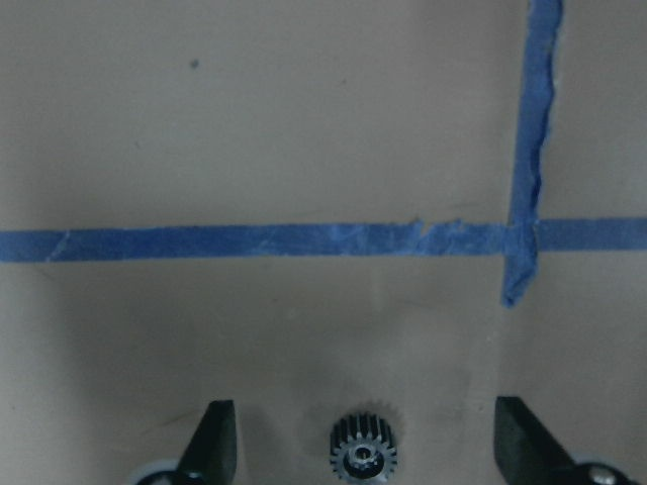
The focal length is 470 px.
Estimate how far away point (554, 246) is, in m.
0.140
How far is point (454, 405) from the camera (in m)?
0.155
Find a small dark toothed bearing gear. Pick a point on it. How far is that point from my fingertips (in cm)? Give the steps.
Where the fingertips would meet: at (362, 412), depth ≈ 16.0 cm
Small dark toothed bearing gear: at (362, 444), depth ≈ 15.3 cm
Ahead = object depth - fingertip depth = 15.3 - 16.0 = -0.7 cm
Right of the fingertips ≈ -0.1 cm
Down from the fingertips ≈ 0.8 cm
Total distance = sqrt(ahead^2 + right^2 + down^2) = sqrt((-0.7)^2 + (-0.1)^2 + 0.8^2) = 1.1 cm
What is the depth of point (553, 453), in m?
0.114
